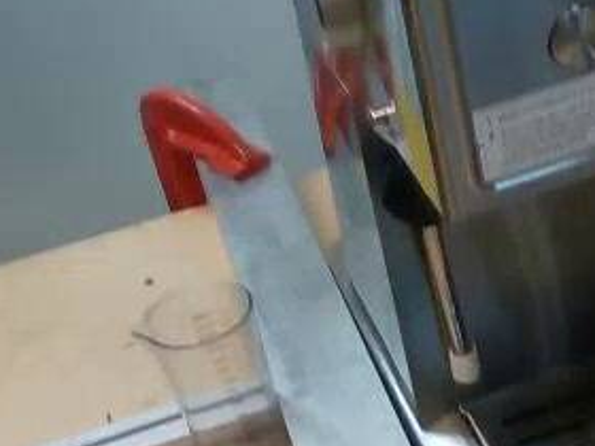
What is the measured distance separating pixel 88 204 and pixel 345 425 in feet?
2.82

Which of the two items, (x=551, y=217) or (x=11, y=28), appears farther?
(x=11, y=28)

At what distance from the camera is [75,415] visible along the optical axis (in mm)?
739

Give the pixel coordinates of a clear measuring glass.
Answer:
(219, 389)

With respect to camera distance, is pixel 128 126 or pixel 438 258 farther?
pixel 128 126

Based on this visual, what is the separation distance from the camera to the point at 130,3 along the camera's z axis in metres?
1.32

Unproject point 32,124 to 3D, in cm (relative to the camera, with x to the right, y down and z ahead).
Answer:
(-27.2, -10.1, 136.0)

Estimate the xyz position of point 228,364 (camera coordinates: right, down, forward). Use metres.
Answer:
(-0.032, 0.064, 0.586)

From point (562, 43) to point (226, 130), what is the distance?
461 millimetres

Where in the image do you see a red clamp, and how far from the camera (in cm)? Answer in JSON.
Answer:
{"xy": [194, 134], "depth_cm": 83.8}

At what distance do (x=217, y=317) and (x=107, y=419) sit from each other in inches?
5.72

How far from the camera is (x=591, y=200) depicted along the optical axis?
54.6 cm

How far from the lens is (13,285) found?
874 millimetres

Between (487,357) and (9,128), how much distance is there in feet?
2.91

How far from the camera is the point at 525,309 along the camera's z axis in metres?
0.56

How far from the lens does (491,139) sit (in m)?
0.39

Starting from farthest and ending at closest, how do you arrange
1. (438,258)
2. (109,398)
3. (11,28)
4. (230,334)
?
1. (11,28)
2. (109,398)
3. (230,334)
4. (438,258)

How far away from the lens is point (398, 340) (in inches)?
23.32

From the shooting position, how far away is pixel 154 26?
4.382 ft
